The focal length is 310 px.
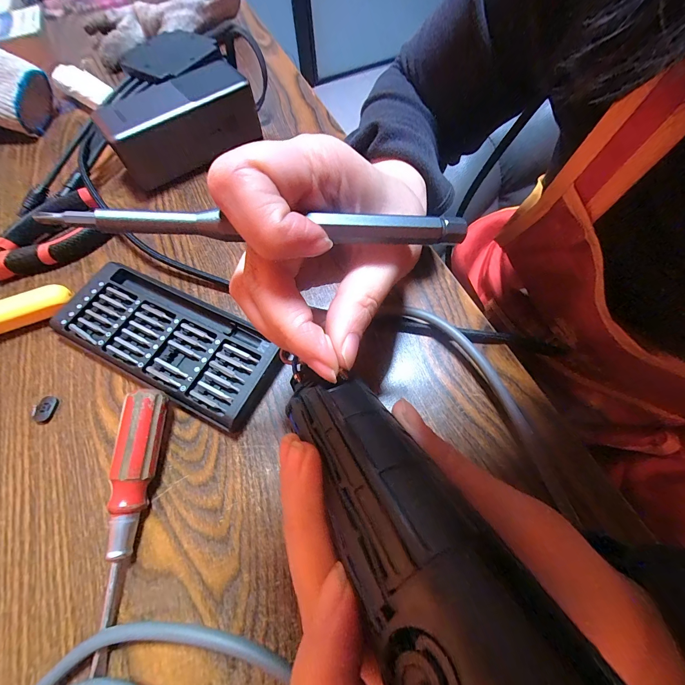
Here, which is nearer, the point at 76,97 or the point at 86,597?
the point at 86,597

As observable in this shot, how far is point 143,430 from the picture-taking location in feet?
0.56

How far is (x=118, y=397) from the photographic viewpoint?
8.01 inches

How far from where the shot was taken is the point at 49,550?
16.7cm

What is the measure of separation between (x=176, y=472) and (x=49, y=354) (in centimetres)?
13.2

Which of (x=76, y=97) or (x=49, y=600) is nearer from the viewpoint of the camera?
(x=49, y=600)

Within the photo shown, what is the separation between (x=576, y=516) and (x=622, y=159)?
18.2 cm

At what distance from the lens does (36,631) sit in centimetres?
15.2

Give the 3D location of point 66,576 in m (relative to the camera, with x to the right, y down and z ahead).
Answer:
(-0.142, 0.121, 0.162)

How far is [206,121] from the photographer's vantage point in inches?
10.99

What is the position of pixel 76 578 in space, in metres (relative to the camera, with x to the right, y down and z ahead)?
(-0.136, 0.121, 0.161)

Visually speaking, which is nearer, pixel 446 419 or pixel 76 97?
pixel 446 419

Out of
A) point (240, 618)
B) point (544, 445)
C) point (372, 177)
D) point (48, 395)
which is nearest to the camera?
point (372, 177)

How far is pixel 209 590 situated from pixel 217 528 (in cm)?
2.7

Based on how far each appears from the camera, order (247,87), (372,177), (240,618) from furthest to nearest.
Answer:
(247,87)
(240,618)
(372,177)

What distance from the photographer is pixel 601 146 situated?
157mm

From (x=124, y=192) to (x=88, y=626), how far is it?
0.32 metres

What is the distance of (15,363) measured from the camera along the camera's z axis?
216 mm

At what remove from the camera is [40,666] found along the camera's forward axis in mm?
146

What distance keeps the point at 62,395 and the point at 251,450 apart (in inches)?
5.26

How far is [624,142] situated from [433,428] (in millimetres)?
172

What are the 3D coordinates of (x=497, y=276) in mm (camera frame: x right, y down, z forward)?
(198, -85, 401)

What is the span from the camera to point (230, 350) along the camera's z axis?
0.663ft
